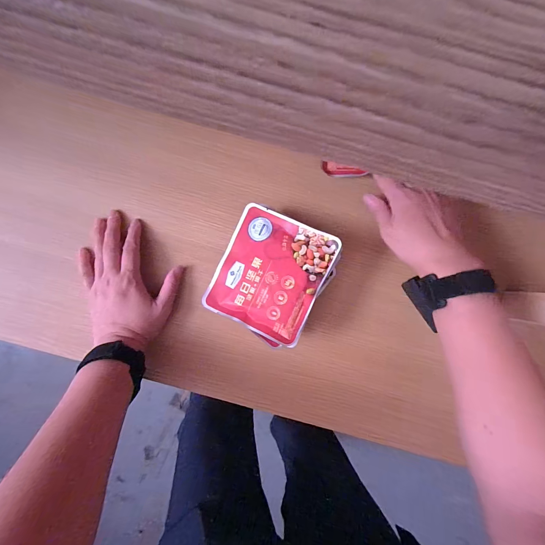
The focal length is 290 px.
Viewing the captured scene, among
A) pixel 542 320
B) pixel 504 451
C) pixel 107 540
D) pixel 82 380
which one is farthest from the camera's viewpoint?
pixel 107 540

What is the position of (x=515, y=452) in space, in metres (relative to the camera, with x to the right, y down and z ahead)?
(0.188, 0.140, 0.224)

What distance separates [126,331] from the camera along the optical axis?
33.2cm

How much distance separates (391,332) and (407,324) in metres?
0.023

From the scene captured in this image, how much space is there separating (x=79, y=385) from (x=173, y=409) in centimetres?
100.6

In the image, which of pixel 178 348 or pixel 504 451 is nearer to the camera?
pixel 504 451

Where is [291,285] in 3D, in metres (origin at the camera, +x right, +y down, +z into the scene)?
(0.021, 0.015, 0.311)

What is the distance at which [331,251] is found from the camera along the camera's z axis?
1.027 ft

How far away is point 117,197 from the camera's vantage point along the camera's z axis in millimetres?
667

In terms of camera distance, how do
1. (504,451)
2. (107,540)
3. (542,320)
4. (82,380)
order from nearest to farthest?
(504,451) < (82,380) < (542,320) < (107,540)

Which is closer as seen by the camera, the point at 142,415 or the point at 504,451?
the point at 504,451

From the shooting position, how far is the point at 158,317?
0.350 metres

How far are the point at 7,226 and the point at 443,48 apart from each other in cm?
65.4

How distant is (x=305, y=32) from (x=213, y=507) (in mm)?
776

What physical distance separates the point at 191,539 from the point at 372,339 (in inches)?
15.38

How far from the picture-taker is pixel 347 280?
0.381 meters

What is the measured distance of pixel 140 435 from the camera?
3.525 feet

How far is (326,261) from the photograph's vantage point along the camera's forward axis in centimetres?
31.3

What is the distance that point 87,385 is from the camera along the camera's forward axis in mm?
278

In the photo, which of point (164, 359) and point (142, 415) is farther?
point (142, 415)

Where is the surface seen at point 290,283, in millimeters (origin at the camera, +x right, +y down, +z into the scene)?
(20, 12, 312)

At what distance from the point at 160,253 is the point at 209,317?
0.106m

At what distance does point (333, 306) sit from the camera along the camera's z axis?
38.5 centimetres
